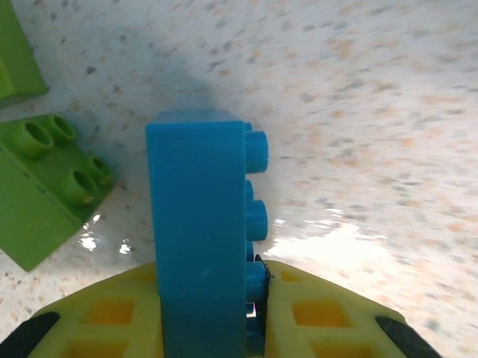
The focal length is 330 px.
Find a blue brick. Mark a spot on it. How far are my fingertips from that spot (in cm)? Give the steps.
Where the fingertips would meet: pixel (215, 279), depth ≈ 9.3 cm
Blue brick: pixel (203, 152), depth ≈ 6.1 cm
Forward = object depth - fingertip depth = 6.1 - 9.3 = -3.2 cm
Right of the fingertips ≈ -0.3 cm
Down from the fingertips ≈ -3.6 cm
Distance = sqrt(forward^2 + right^2 + down^2) = sqrt((-3.2)^2 + (-0.3)^2 + (-3.6)^2) = 4.8 cm
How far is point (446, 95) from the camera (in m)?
0.105
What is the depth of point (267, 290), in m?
0.073
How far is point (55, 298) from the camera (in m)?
0.114
